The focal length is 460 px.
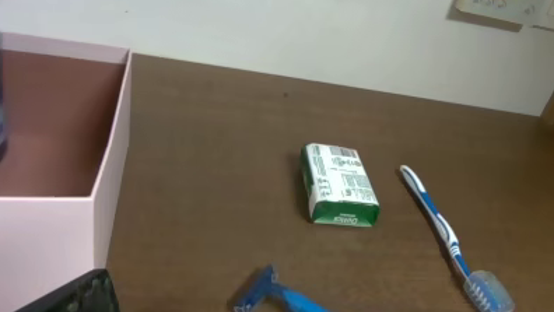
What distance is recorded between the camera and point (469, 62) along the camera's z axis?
653 millimetres

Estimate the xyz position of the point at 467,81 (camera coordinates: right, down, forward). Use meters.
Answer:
(0.298, -0.115, 0.672)

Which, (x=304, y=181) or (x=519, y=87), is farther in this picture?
(x=519, y=87)

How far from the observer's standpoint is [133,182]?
0.389 metres

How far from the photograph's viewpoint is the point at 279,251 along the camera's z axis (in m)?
0.353

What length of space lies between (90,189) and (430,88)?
50.0 cm

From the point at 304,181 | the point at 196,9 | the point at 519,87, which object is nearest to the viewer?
the point at 304,181

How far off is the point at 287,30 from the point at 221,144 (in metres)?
0.223

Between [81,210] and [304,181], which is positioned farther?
[304,181]

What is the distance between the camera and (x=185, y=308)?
0.298 metres

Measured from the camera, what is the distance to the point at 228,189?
15.92 inches

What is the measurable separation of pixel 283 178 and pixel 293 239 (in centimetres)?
8.2

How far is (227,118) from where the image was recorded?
1.670 feet

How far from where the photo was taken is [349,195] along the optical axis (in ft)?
1.251

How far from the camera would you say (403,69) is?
65.0cm

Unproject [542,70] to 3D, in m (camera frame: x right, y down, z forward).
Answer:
(0.425, -0.136, 0.674)

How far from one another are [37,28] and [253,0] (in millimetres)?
262

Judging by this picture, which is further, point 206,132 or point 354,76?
point 354,76

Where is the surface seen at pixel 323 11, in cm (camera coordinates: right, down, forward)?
(6.3, -19.2, 59.2)

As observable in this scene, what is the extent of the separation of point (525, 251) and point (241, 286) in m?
0.273

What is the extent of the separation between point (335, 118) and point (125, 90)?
0.287 metres

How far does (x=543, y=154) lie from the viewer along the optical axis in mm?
598

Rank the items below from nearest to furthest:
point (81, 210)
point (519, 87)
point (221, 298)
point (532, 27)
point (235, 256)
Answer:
point (81, 210) → point (221, 298) → point (235, 256) → point (532, 27) → point (519, 87)
